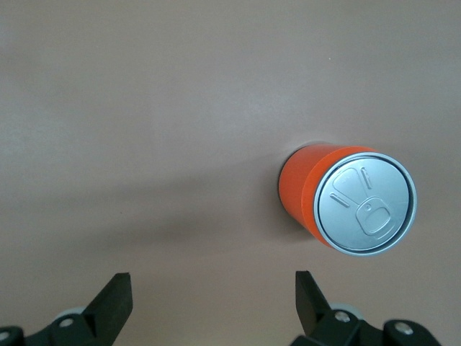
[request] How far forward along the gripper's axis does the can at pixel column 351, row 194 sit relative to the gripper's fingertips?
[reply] Approx. 26.7 centimetres.
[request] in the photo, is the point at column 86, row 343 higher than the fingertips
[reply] No.
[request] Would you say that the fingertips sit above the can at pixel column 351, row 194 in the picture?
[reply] No.
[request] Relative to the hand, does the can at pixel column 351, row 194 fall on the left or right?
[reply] Right.
